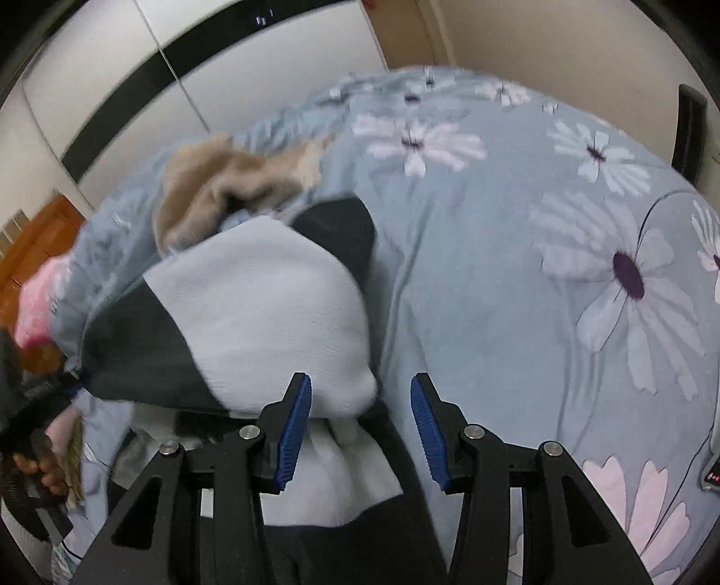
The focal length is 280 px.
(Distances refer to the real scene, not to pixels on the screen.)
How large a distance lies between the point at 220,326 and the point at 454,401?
164 millimetres

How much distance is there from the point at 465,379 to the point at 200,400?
17.6 centimetres

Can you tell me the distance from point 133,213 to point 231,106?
3.710 ft

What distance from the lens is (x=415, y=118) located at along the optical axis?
0.453 metres

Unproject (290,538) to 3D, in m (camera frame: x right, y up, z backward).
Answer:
(-0.047, -0.159, -0.135)

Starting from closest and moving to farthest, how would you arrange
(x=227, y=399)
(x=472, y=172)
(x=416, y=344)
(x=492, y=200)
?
(x=227, y=399)
(x=416, y=344)
(x=492, y=200)
(x=472, y=172)

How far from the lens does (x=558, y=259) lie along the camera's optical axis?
19.7cm

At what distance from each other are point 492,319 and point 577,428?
11.1 cm

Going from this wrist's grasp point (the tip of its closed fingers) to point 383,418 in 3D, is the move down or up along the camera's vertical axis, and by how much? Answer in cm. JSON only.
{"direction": "down", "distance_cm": 4.6}

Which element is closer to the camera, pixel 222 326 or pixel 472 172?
pixel 222 326

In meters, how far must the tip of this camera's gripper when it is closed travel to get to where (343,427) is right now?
0.064

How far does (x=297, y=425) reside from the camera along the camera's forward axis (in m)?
0.086

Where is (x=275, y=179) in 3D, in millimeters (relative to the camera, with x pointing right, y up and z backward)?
(-113, 174, -335)

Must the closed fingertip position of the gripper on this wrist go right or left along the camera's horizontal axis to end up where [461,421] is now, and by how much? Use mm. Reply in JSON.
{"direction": "right", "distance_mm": 32}

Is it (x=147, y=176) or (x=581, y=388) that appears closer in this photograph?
(x=581, y=388)

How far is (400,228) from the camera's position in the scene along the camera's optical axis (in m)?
0.276

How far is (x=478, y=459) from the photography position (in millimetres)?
63

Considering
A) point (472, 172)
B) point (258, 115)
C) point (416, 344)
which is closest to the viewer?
point (416, 344)

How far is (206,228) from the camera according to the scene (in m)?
0.364

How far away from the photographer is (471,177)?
0.955ft

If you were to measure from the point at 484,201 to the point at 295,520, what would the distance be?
0.338 metres

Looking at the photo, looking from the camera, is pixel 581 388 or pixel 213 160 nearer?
pixel 581 388

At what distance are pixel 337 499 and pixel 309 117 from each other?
758 millimetres

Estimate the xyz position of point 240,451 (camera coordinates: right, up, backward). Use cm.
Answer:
(-3.3, -4.0, -6.4)

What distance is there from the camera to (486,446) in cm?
6.6

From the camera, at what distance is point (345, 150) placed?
1.193ft

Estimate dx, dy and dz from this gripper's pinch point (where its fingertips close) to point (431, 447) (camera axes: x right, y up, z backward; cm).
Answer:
(2.2, -0.9, 5.0)
